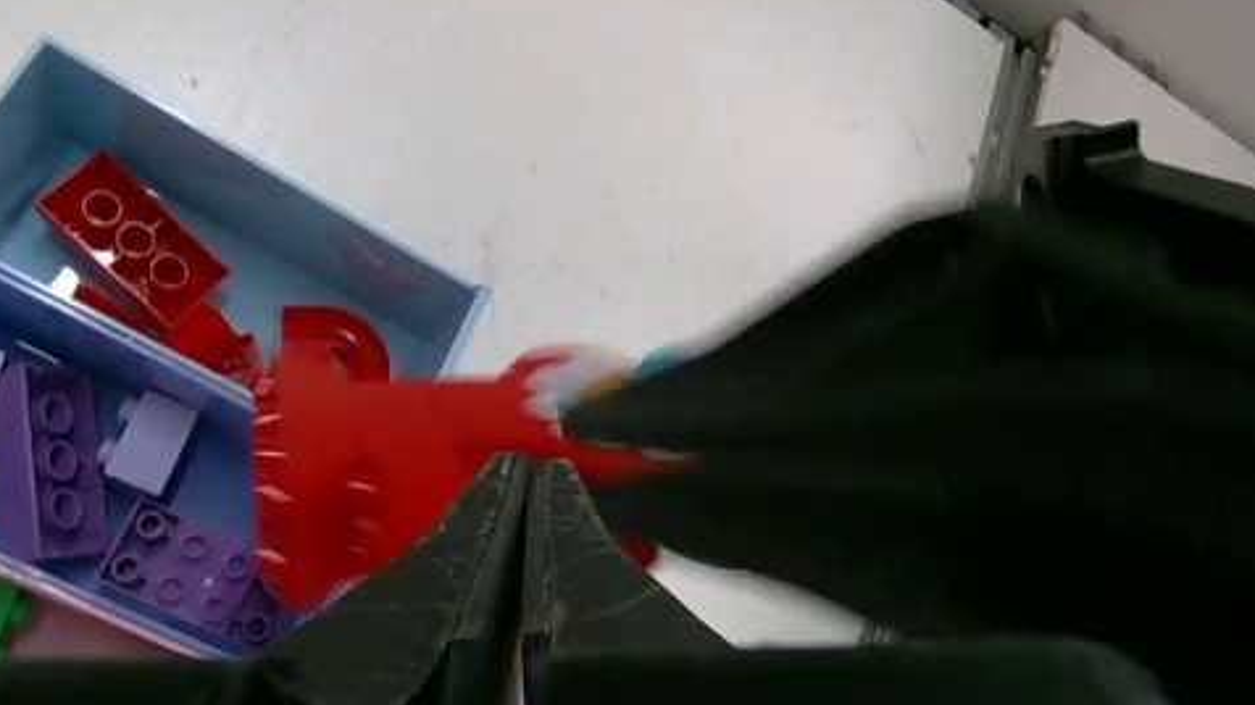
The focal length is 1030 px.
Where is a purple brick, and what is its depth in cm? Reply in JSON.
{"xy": [46, 493], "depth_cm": 33.0}
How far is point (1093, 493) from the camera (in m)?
0.13
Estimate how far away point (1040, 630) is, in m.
0.14
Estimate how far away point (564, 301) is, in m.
0.46
